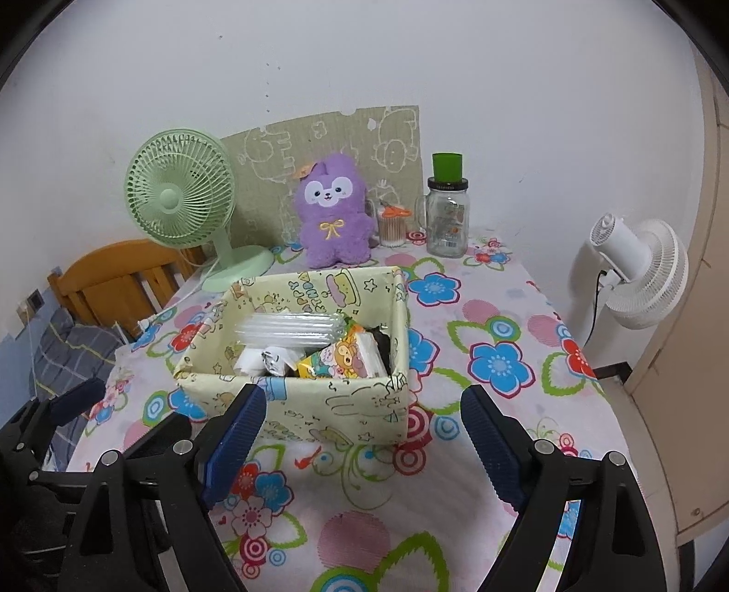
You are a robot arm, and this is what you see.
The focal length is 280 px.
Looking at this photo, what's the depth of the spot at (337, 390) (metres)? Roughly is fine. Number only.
0.18
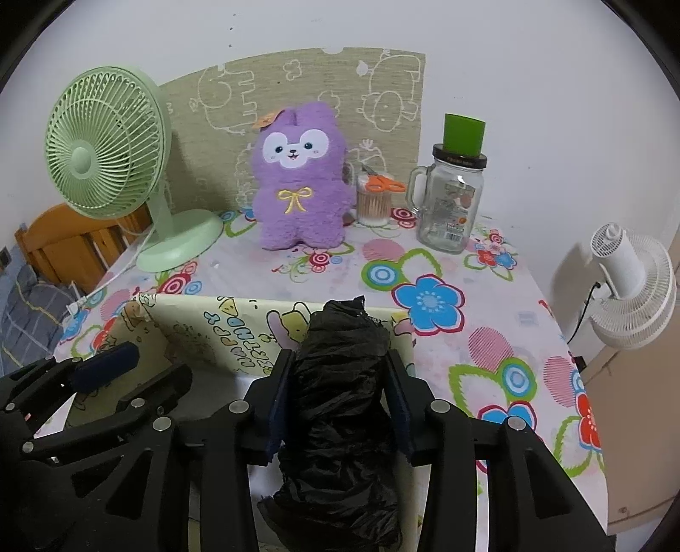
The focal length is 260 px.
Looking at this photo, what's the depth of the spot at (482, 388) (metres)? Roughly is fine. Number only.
0.19
